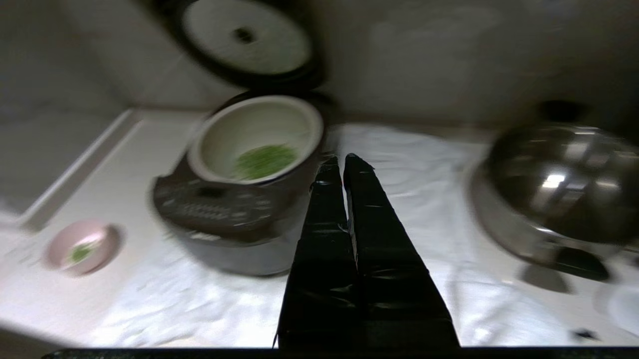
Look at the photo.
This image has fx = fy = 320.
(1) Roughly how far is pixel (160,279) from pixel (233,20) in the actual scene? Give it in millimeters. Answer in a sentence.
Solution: They're about 476 millimetres apart.
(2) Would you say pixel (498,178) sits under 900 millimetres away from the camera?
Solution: yes
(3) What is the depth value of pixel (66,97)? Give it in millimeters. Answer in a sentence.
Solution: I'd estimate 777 millimetres.
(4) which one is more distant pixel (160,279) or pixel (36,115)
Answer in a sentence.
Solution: Pixel (36,115) is further.
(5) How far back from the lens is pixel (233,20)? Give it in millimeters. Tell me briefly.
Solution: About 483 millimetres.
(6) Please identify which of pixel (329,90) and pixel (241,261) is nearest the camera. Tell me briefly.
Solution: Pixel (241,261).
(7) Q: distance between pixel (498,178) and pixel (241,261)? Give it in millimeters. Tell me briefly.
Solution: About 484 millimetres.
